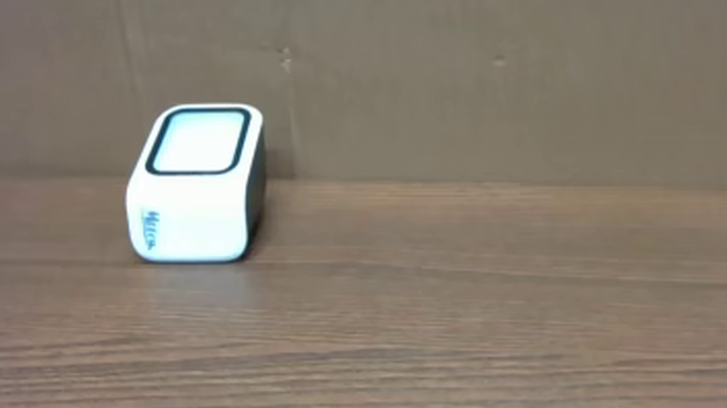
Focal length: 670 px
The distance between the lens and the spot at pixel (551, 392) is 361mm.
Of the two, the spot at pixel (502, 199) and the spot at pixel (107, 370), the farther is the spot at pixel (502, 199).
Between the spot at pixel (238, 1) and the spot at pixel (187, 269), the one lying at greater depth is the spot at pixel (238, 1).
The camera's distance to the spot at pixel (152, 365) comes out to 406mm.
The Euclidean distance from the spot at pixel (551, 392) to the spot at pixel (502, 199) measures 256mm.
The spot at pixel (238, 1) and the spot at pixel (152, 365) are 336mm apart.
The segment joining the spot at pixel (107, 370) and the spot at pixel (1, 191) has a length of 342mm.
